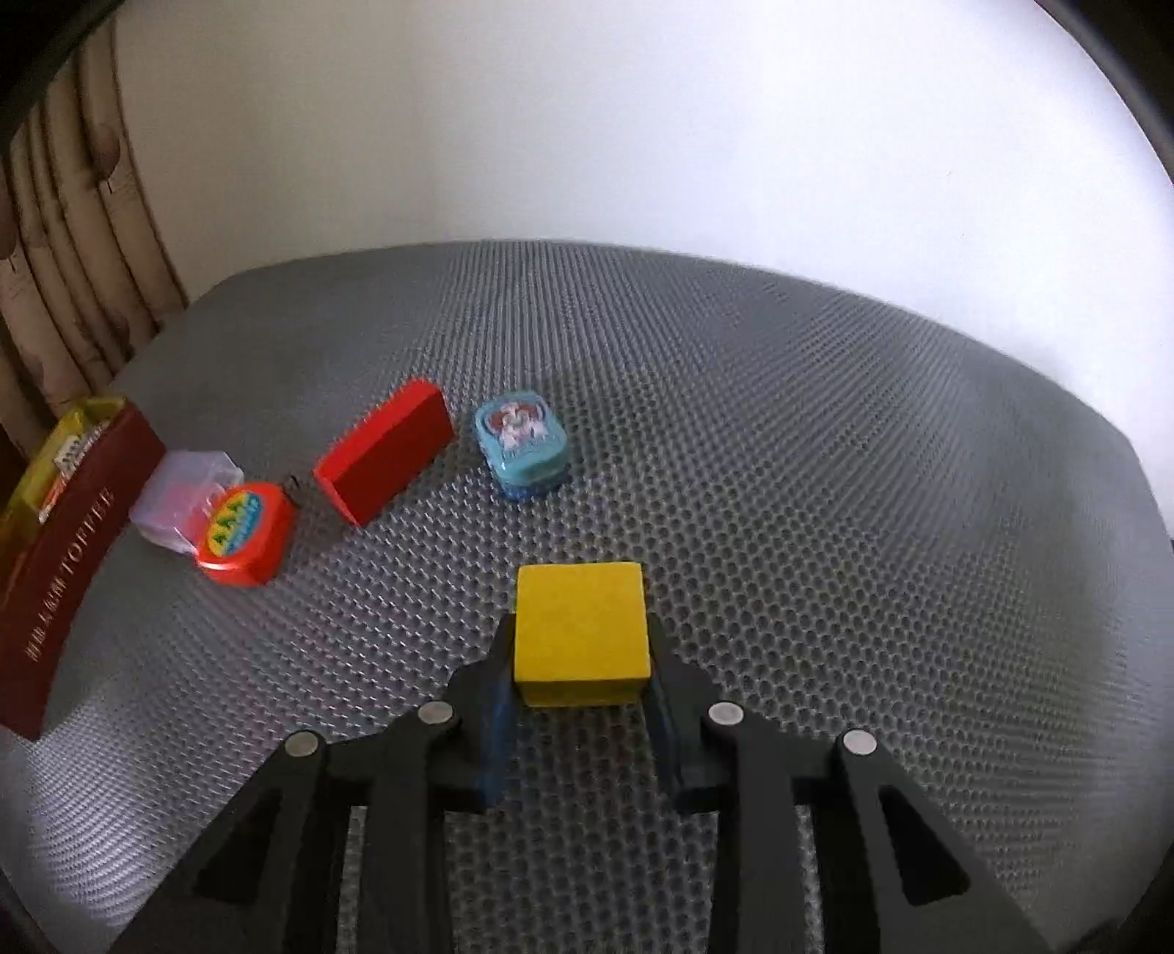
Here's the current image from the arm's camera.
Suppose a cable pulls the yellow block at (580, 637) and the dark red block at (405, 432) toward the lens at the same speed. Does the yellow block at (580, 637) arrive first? yes
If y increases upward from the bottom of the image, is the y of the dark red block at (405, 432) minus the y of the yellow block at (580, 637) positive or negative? positive
